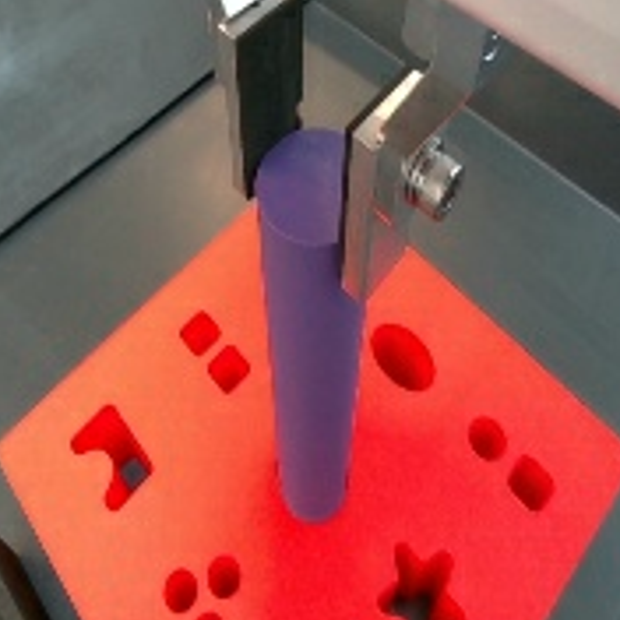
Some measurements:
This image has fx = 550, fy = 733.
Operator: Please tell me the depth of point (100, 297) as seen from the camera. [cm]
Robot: Estimated at 37.7 cm.
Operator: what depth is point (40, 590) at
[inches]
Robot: Somewhere near 11.3 in.
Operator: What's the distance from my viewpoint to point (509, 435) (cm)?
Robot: Its depth is about 27.8 cm.
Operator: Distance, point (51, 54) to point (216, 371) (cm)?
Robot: Somewhere around 25.6 cm.
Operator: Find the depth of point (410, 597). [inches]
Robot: Close to 10.9 in.
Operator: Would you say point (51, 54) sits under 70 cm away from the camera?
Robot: yes
